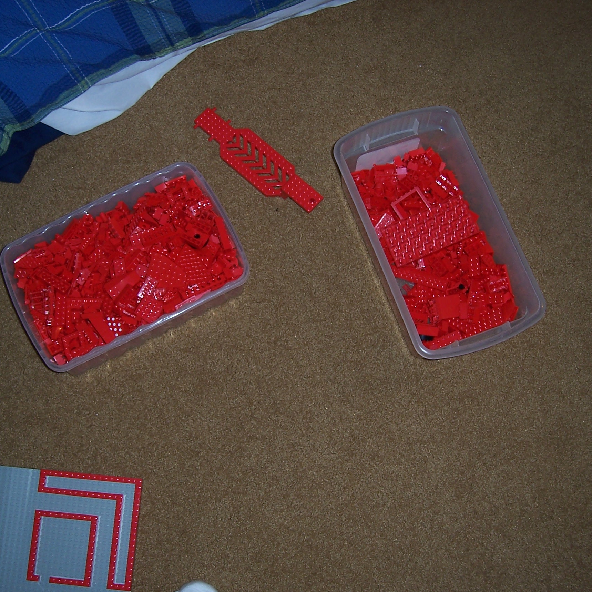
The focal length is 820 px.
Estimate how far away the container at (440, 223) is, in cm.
118.4
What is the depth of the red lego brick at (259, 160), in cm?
125.9
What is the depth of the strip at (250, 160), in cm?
125.9
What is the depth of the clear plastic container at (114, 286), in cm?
117.3
